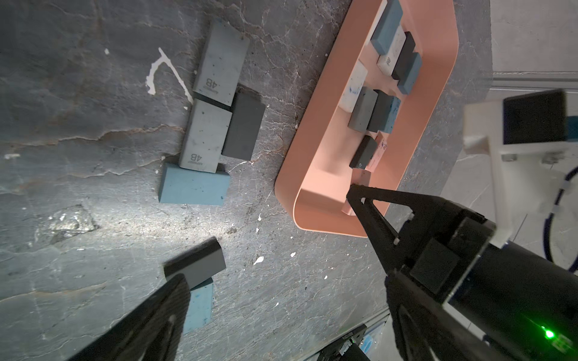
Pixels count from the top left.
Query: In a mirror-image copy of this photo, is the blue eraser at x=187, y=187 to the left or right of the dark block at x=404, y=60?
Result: Right
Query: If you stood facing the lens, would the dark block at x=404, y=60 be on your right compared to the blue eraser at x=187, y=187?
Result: No
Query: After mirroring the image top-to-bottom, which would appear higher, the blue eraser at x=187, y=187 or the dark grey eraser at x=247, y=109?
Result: The blue eraser
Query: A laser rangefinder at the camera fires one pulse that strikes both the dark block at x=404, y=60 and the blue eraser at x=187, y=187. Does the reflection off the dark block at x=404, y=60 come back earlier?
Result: No
